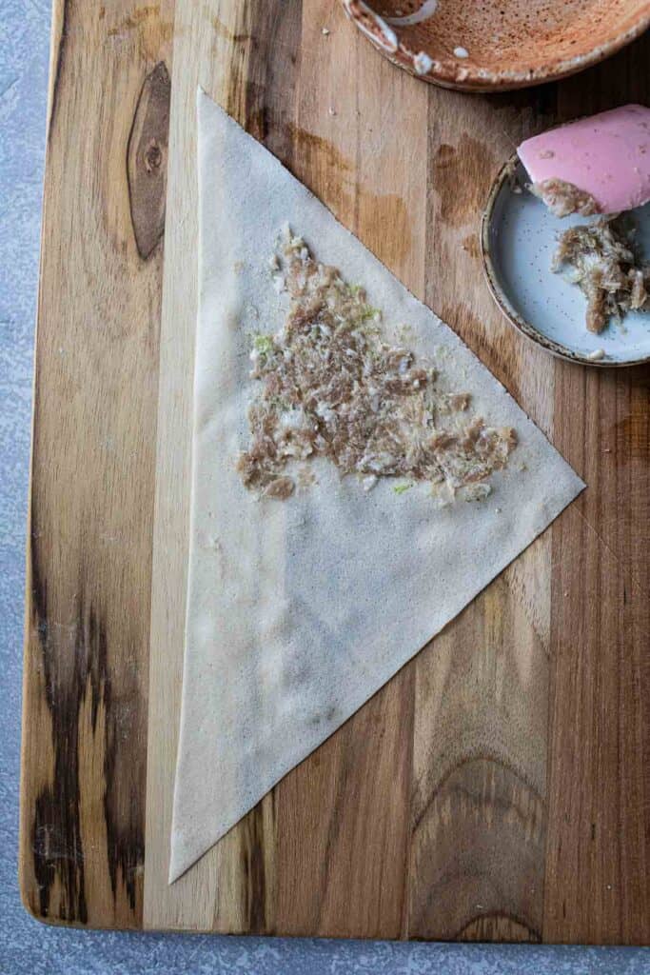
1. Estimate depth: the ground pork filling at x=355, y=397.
It's 45.1 cm away.
